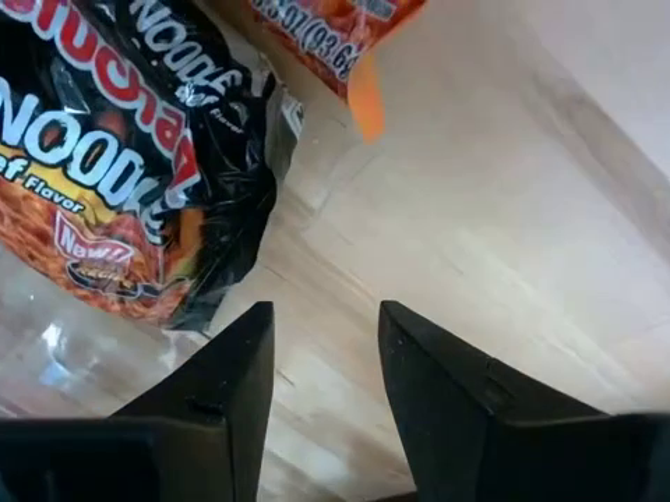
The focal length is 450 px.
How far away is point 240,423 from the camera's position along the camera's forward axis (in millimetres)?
67

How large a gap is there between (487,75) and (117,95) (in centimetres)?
8.9

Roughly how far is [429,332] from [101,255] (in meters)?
0.096

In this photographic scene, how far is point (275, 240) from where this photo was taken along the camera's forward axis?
0.526 ft

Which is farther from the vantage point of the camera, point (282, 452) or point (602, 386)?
point (282, 452)

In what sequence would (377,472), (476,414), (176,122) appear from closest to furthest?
(476,414), (176,122), (377,472)

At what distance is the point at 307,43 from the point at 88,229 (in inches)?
3.18

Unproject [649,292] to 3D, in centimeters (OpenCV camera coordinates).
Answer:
(9.2, 1.2, 14.2)

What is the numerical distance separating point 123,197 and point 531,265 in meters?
0.120

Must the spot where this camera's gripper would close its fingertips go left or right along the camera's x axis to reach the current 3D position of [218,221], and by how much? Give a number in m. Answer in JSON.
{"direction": "left", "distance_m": 0.032}

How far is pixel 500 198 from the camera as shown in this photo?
0.440 ft

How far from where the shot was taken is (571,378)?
16.8 cm

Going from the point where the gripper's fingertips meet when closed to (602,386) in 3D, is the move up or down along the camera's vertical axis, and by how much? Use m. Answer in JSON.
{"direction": "down", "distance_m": 0.029}

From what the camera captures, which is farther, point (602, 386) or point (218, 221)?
point (602, 386)

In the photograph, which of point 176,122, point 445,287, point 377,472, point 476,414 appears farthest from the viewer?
point 377,472

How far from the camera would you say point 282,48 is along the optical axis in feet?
0.398

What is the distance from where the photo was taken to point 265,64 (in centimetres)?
11.2

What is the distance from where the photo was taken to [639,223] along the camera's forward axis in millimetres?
130

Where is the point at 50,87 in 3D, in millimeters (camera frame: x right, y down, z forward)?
(-68, -39, 103)

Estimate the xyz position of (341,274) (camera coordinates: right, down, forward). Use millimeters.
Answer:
(2, 8, 163)

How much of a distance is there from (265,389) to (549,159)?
9.3 cm

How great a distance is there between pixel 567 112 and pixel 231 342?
0.098m

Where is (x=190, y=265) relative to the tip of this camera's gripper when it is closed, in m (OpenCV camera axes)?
(-0.042, -0.014, 0.018)

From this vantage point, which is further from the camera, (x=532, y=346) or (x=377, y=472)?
(x=377, y=472)

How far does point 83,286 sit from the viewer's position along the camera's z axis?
0.139 m

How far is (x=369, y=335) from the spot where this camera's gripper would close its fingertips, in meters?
0.071

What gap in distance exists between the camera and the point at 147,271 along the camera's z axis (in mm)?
128
